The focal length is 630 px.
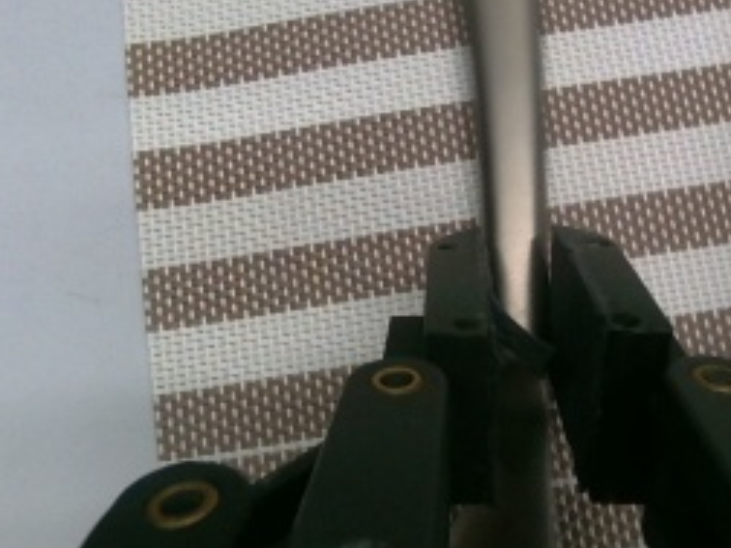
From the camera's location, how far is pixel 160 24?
13.1cm

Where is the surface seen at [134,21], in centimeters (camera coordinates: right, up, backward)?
(-4.5, 5.0, -13.1)

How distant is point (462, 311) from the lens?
78mm

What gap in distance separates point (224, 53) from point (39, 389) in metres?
0.071

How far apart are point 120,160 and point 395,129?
52 millimetres

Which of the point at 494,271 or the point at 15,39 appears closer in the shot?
the point at 494,271

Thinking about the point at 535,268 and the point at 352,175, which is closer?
the point at 535,268

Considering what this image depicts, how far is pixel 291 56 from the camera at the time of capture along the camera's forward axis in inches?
4.93

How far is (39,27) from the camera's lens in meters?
0.135

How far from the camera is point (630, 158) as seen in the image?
0.110 m

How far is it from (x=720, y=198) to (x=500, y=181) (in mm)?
44

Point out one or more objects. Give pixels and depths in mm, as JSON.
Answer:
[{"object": "mat", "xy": [306, 146], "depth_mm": 121}, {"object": "knife", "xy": [506, 117], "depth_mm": 99}]

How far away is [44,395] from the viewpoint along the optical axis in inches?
4.72

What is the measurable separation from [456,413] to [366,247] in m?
0.046

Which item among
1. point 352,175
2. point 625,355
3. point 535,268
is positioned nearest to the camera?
point 625,355

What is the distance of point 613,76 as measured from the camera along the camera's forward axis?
0.114 m

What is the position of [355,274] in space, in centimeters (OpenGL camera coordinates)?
(-0.1, 0.0, -11.5)

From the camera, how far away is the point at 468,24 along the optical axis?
0.376 ft
